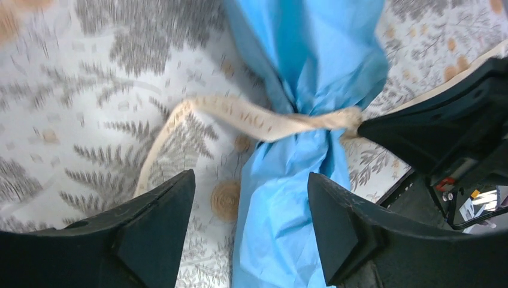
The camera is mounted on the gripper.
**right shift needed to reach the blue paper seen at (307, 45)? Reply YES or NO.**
YES

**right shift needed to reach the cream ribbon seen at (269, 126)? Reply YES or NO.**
YES

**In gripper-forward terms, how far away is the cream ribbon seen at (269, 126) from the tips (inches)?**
Around 2.9 inches forward.

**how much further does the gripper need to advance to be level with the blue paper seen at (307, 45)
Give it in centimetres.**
10.8 centimetres forward.

